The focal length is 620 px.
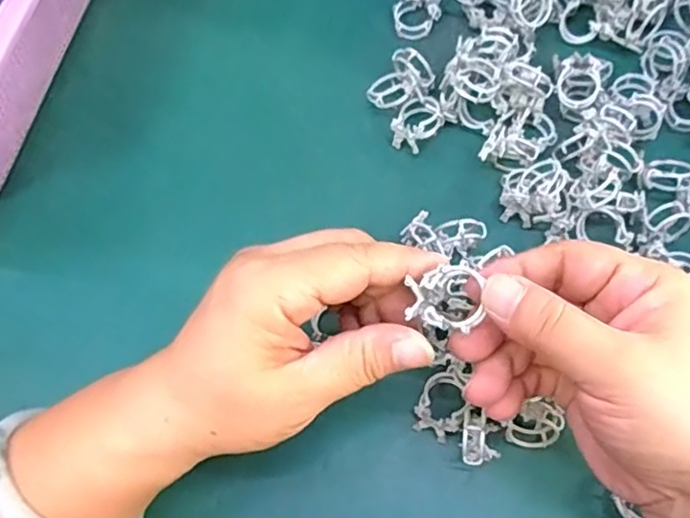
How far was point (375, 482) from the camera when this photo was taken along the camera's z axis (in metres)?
0.288

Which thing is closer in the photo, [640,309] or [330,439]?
[640,309]

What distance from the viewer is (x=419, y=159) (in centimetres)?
35.8

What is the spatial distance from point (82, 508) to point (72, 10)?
0.291 m

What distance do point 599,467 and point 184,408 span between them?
0.156 metres

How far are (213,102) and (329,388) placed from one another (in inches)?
8.65

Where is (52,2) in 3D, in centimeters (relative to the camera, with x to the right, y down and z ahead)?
(-15.1, -13.3, 34.9)

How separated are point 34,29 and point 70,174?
75 mm

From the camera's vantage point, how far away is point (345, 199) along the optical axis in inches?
14.07

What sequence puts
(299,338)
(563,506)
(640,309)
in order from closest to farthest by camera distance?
(640,309) → (299,338) → (563,506)

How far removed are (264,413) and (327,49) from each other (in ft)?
0.825

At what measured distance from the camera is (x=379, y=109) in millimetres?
369

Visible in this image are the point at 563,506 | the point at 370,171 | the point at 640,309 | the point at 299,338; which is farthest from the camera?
the point at 370,171

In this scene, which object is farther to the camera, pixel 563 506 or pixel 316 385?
pixel 563 506

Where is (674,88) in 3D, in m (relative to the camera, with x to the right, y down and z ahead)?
(0.194, -0.100, 0.354)

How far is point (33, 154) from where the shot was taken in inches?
14.68

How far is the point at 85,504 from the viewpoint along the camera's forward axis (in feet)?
0.763

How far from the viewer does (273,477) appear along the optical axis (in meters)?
0.291

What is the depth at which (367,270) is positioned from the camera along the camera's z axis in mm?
229

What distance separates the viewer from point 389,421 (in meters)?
0.297

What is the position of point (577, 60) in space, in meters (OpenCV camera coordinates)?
(0.133, -0.112, 0.348)

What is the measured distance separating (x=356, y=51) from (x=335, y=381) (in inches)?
9.41

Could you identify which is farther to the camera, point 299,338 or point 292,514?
point 292,514
